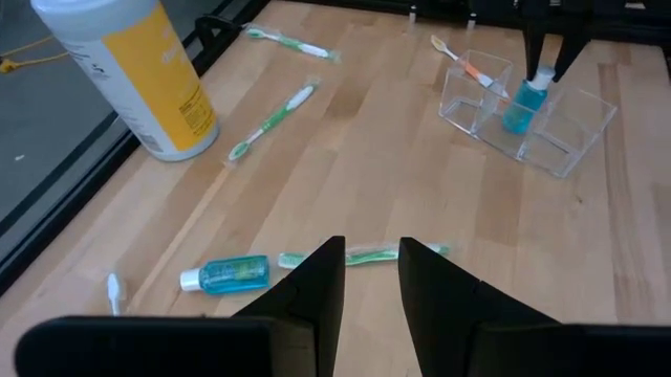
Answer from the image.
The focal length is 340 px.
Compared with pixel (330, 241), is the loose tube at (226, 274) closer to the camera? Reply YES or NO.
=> NO
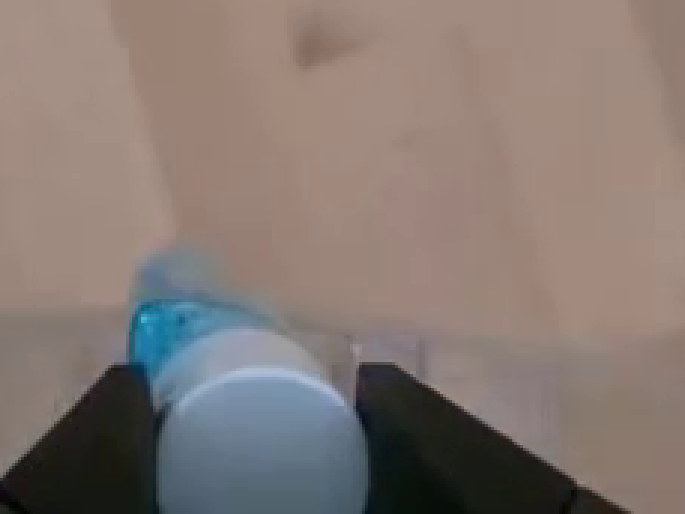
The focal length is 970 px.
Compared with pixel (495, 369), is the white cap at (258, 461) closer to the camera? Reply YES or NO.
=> YES
